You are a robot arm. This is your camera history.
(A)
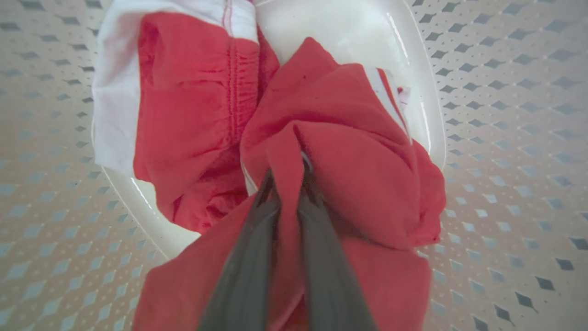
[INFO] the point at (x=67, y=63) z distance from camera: 11.3 cm.
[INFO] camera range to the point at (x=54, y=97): 11.7 cm.
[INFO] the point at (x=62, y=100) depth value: 12.2 cm.
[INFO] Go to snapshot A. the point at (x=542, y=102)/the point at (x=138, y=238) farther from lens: The point at (x=138, y=238).
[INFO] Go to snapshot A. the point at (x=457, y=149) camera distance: 17.6 cm.
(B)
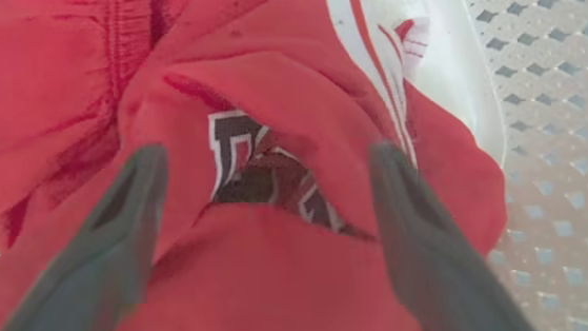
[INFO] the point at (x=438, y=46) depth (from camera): 24.0 cm.
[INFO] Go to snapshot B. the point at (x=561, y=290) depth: 19.7 cm.
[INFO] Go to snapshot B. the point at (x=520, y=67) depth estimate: 22.0 cm.
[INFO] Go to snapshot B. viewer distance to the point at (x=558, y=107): 20.9 cm.
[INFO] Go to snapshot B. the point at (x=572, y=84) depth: 19.8 cm.
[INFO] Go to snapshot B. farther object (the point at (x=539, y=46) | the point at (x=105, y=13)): The point at (x=539, y=46).
